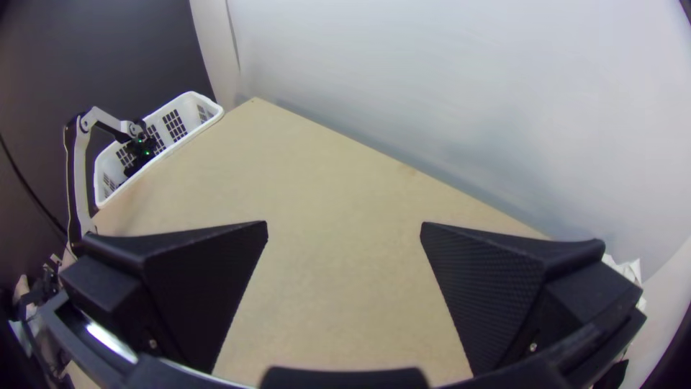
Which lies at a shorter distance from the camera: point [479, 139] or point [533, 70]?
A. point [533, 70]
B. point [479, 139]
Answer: A. point [533, 70]
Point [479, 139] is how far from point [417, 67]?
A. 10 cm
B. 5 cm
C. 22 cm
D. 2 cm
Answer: C. 22 cm
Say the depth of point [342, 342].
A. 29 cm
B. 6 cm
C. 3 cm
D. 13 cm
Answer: A. 29 cm
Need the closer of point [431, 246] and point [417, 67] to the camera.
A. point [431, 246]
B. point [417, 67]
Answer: A. point [431, 246]
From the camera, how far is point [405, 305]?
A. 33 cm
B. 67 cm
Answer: A. 33 cm
